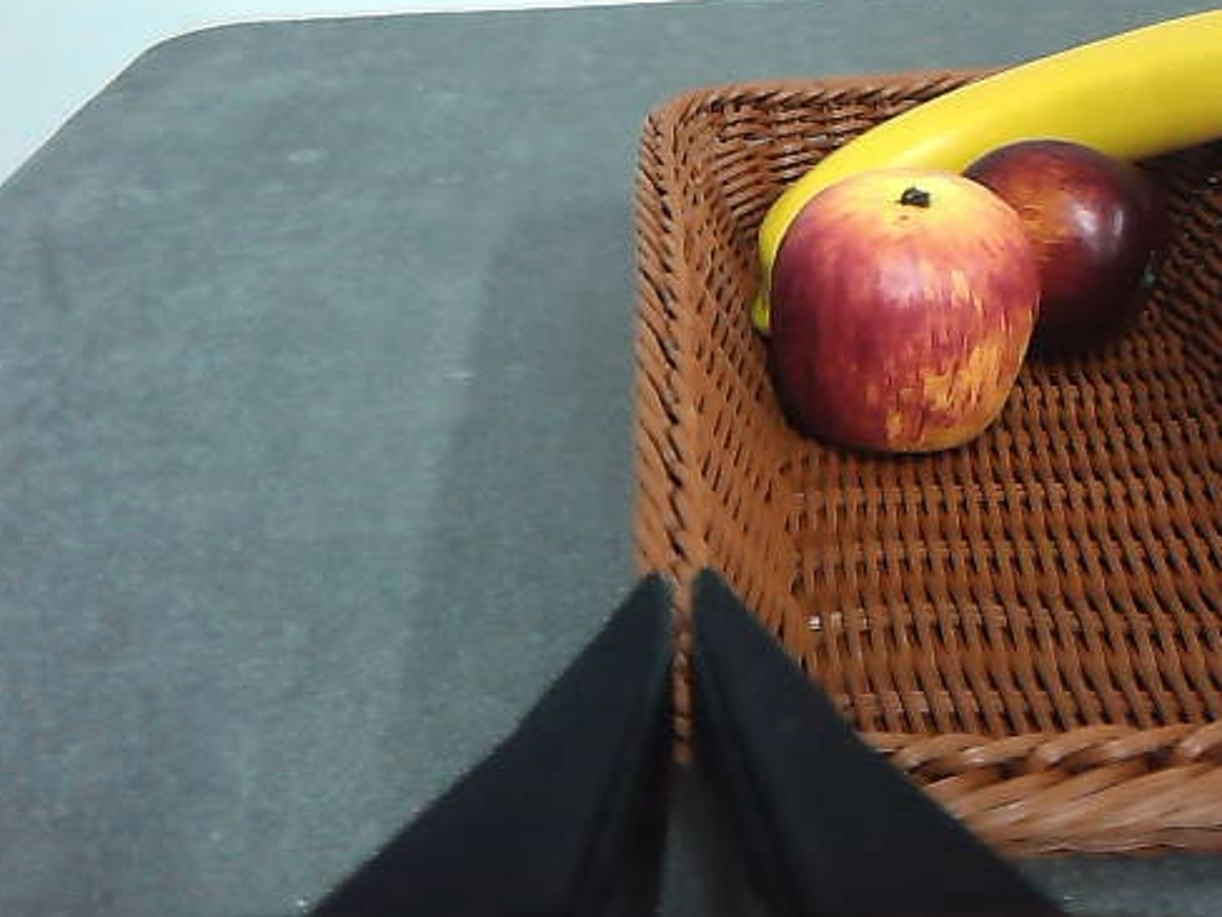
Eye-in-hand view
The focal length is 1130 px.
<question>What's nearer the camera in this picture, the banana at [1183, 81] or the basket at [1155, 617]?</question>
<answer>basket</answer>
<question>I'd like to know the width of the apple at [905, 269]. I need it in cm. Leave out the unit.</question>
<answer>6.7</answer>
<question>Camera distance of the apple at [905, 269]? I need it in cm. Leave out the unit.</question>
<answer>27.6</answer>
